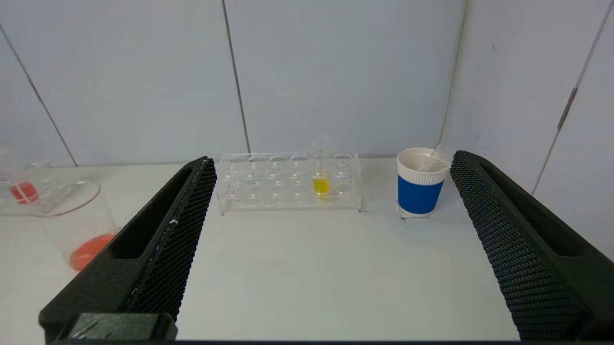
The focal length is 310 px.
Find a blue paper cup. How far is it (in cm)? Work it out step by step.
Location: (420, 183)
Endpoints: (423, 147), (423, 216)
Span in pixels = 216 - 147 = 69 px
Real span ~ 10.8 cm
Depth = focal length * real span / span in pixels = 310 * 10.8 / 69 = 48.5 cm
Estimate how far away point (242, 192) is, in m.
0.539
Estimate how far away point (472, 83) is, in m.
0.516
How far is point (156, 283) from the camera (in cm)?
7.7
